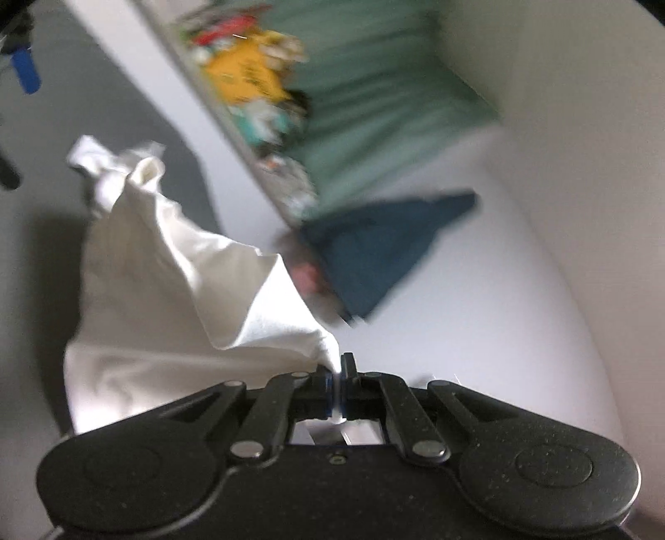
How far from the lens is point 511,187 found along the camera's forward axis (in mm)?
1811

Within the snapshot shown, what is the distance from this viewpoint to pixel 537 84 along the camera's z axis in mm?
1051

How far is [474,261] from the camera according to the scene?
1839 mm

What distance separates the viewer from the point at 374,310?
66.86 inches

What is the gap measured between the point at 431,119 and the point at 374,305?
3.538 ft

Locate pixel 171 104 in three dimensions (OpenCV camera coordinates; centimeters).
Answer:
(-47.9, -52.9, 68.3)

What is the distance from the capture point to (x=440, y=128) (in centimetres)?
146.6

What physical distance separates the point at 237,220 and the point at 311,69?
0.98m

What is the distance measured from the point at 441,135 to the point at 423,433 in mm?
1727

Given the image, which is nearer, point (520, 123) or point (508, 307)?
point (520, 123)

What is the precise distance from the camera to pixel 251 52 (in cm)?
95.0

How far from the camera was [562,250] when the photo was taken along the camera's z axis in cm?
164.9

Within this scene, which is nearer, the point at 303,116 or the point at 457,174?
the point at 303,116

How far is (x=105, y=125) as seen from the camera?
386 mm

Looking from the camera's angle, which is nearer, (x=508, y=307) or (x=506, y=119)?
(x=506, y=119)

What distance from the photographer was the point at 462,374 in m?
1.75

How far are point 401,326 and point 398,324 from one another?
0.02 m

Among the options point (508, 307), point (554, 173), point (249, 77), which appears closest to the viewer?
point (249, 77)

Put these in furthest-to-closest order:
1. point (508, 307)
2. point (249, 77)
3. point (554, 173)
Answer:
point (508, 307), point (554, 173), point (249, 77)

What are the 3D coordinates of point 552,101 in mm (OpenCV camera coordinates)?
(1049, -917, 1046)

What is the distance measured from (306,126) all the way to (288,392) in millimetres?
1815

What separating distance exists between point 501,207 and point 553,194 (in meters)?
0.44

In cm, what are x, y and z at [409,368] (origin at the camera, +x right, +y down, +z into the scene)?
(41.8, 47.5, 177.8)
